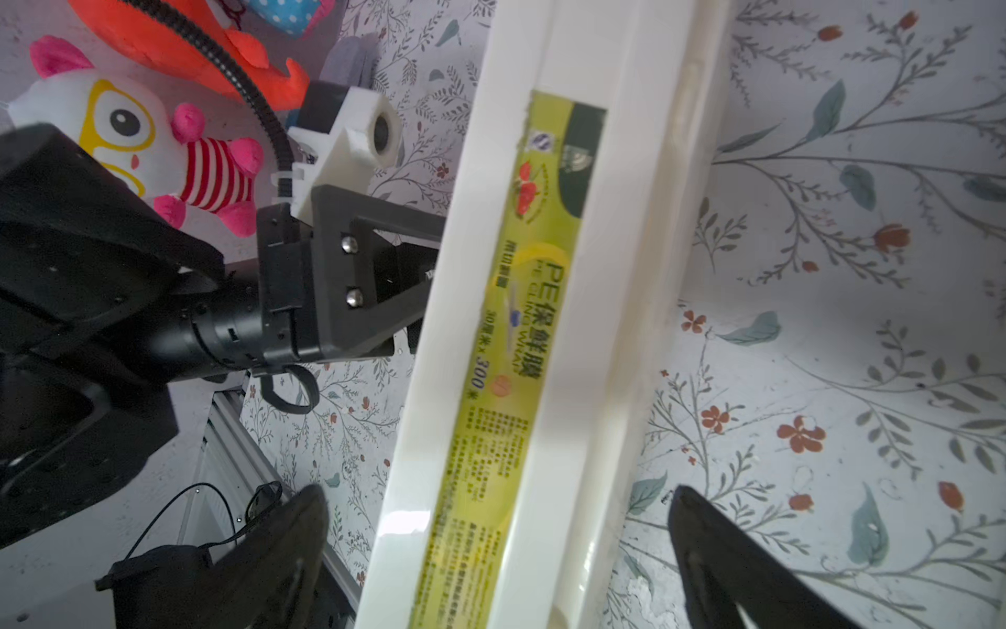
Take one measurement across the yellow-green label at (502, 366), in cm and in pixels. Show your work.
True size ≈ 2.3 cm
Opposite edges: (470, 359), (544, 376)
Size in pixels = √((544 − 470)² + (376 − 359)²) = 76 px
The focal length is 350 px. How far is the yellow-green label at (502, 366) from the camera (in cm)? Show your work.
Distance from the camera = focal length × true size ÷ size in pixels = 350 × 2.3 ÷ 76 = 10.6 cm
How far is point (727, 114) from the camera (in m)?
0.20
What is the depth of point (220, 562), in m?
0.07
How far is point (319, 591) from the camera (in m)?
0.34
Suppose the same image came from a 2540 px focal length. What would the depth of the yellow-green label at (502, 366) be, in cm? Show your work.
Distance from the camera = focal length × true size ÷ size in pixels = 2540 × 2.3 ÷ 76 = 76.9 cm
